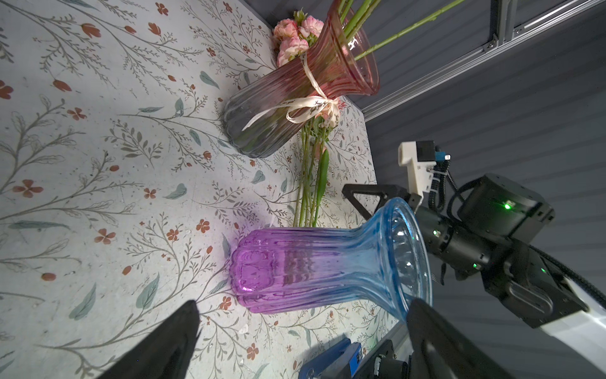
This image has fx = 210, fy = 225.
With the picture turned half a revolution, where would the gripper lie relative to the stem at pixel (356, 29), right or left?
right
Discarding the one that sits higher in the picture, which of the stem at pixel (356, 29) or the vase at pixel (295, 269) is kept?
the vase
